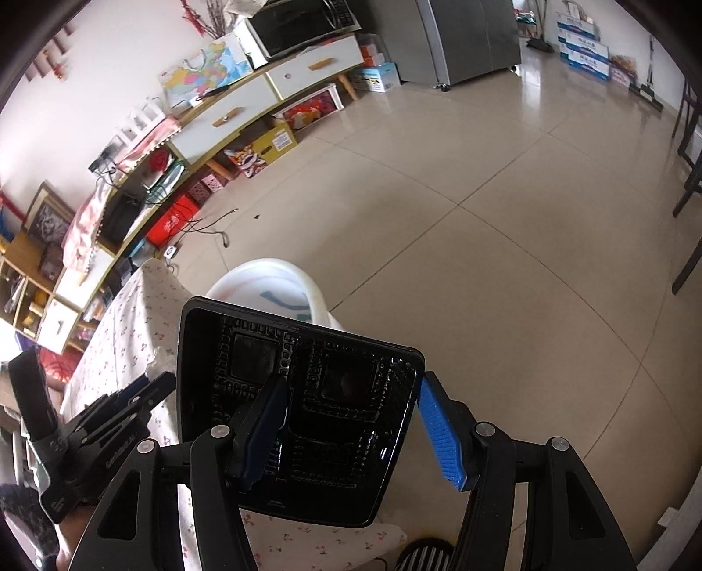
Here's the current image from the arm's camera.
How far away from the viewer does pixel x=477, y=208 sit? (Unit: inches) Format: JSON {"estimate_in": 23.1}
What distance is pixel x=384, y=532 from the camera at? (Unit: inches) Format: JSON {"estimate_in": 9.5}
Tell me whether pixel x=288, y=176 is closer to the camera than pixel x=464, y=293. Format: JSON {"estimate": false}
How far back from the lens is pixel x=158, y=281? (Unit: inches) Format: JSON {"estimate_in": 16.0}
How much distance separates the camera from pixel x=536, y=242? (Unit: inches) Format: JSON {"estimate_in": 19.7}
